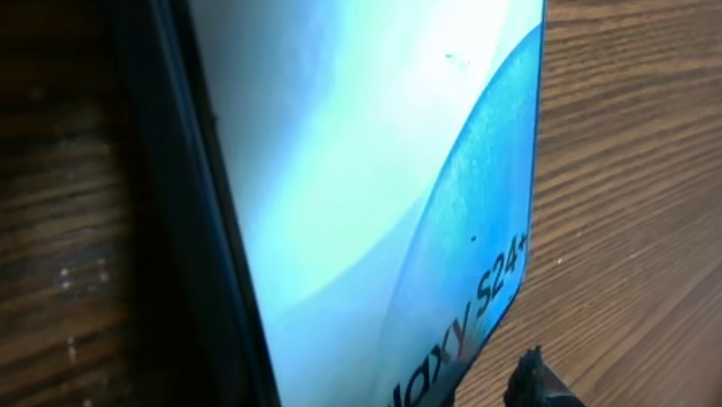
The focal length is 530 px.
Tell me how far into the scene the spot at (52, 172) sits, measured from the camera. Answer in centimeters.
~6.4 centimeters.
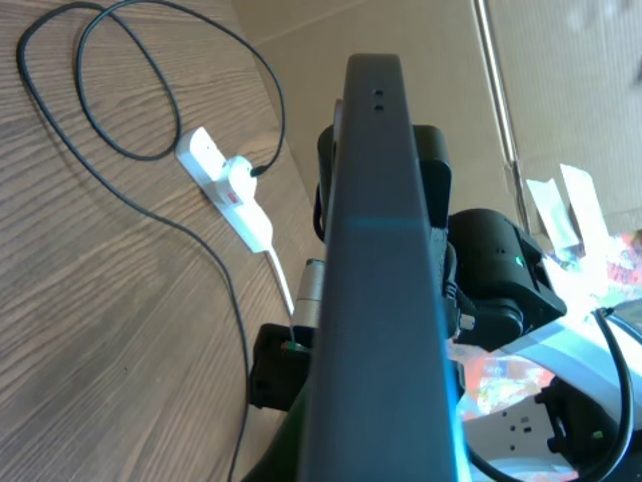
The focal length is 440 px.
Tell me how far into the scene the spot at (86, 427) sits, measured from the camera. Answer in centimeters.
~35.1 centimeters.
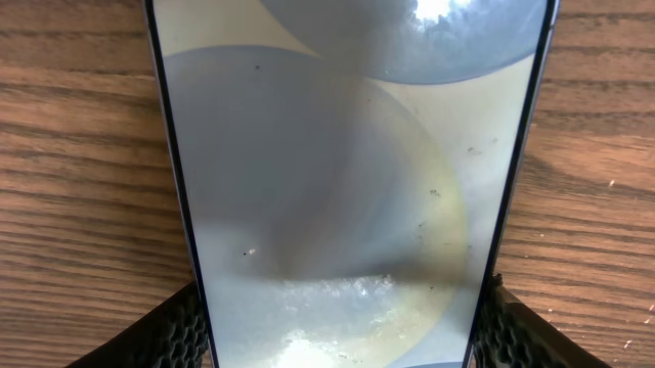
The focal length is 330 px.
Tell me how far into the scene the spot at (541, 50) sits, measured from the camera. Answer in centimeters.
~6.8 centimeters.
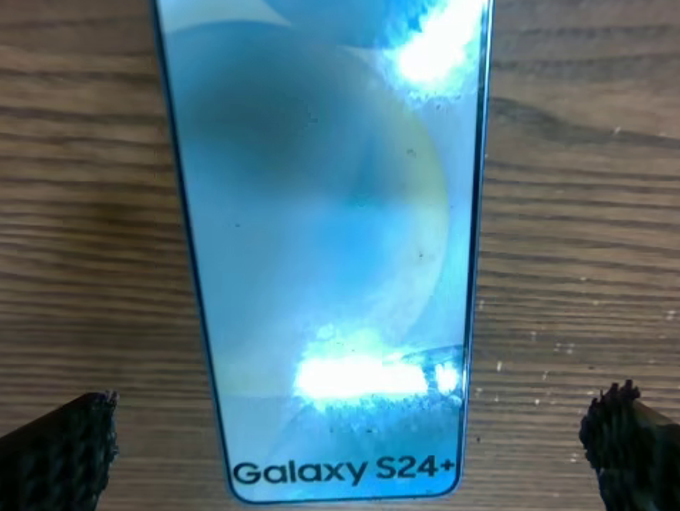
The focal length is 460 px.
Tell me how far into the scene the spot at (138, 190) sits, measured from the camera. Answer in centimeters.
~12.6 centimeters.
